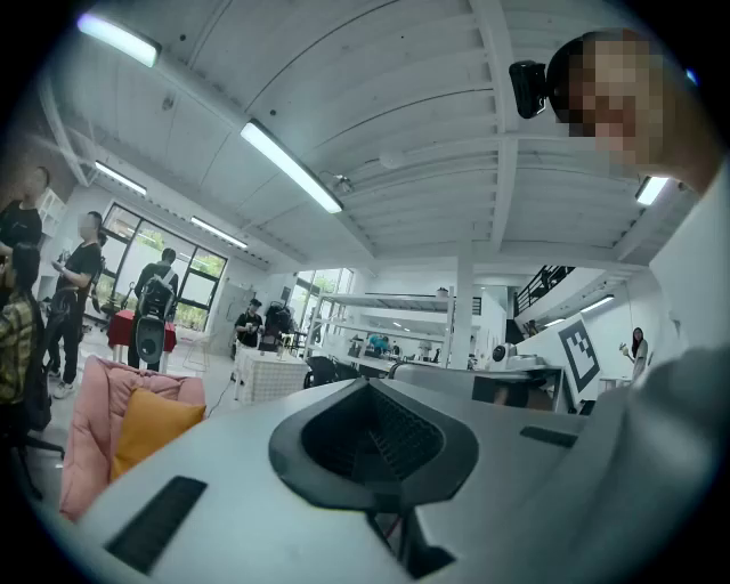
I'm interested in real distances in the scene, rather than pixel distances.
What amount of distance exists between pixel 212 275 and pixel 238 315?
1408mm

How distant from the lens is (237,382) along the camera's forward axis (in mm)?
1892

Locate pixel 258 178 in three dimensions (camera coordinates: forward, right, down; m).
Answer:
(1.768, -1.378, -1.501)

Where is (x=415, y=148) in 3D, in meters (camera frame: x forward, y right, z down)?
(1.042, 0.383, -1.099)

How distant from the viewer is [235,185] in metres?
1.867

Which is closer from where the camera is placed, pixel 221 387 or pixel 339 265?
pixel 221 387

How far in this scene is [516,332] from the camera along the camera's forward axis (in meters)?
6.034

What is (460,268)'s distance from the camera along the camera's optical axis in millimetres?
2216

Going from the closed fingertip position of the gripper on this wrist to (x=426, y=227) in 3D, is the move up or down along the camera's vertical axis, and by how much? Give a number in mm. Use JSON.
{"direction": "up", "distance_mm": 1009}

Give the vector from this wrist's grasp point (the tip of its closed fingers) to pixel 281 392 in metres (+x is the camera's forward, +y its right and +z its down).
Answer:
(1.858, -1.118, 1.258)

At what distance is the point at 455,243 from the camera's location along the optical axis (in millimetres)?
2418

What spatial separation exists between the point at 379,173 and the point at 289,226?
1955mm

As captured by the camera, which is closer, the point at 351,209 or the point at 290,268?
the point at 351,209

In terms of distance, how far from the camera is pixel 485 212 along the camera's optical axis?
1726 mm

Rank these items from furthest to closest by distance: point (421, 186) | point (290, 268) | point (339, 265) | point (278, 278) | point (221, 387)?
point (278, 278), point (290, 268), point (339, 265), point (221, 387), point (421, 186)

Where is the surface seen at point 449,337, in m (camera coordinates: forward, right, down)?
(1.787, 0.954, 0.481)

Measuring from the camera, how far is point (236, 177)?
1726 mm

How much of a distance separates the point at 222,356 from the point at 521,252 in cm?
655.5

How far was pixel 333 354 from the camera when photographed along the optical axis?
7.903ft

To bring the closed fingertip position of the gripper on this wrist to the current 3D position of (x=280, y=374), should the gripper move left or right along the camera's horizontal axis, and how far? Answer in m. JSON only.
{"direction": "left", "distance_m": 1.109}

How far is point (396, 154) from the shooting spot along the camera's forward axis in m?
1.087

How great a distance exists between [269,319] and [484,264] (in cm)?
528.8

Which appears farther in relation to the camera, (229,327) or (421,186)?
(229,327)

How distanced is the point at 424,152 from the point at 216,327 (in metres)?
5.338

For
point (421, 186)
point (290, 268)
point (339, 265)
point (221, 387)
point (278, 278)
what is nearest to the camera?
point (421, 186)

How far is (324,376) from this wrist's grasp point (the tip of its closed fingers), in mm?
905

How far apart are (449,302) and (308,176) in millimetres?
1950
